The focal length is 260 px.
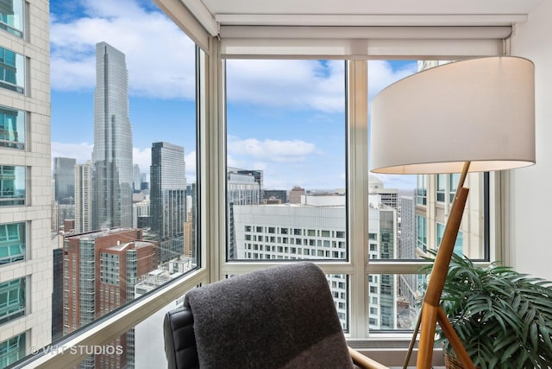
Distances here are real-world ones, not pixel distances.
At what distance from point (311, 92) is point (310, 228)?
100cm

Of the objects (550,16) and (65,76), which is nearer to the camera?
(65,76)

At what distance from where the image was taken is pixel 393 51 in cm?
178

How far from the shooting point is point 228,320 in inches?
37.0

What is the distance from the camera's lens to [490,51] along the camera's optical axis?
1806 millimetres

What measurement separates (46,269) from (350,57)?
193 centimetres

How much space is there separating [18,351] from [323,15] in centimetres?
213

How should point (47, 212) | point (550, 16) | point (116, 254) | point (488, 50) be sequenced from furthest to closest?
1. point (488, 50)
2. point (550, 16)
3. point (116, 254)
4. point (47, 212)

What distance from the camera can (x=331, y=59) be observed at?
1.76 m

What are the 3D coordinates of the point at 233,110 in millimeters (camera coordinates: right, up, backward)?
(-314, 546, -1908)

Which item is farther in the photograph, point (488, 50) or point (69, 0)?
point (488, 50)

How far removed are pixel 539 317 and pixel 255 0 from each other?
2.16 m

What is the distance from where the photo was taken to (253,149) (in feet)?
6.28

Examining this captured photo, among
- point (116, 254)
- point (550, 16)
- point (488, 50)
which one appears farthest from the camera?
point (488, 50)

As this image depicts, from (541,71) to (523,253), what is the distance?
1.14m

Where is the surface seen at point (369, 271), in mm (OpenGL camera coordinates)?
(668, -622, -1851)

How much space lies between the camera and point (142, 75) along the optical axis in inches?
52.4

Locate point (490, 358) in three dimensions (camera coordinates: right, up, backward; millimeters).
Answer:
(981, -793, -1186)

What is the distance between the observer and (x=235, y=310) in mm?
968

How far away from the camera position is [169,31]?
149 centimetres

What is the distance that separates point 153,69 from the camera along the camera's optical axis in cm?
139

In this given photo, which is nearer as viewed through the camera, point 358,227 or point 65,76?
point 65,76

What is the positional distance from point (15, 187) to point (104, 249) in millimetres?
400
